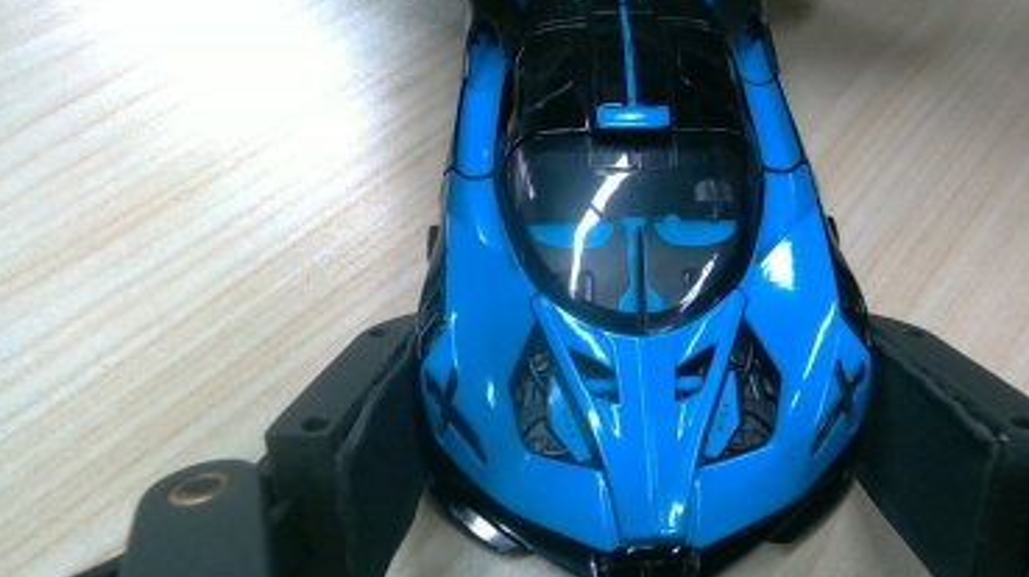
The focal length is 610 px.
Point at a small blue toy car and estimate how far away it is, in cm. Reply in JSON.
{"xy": [642, 355], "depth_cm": 7.9}
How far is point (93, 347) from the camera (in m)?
0.11
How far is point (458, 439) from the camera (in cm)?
7.7
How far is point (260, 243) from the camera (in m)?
0.13
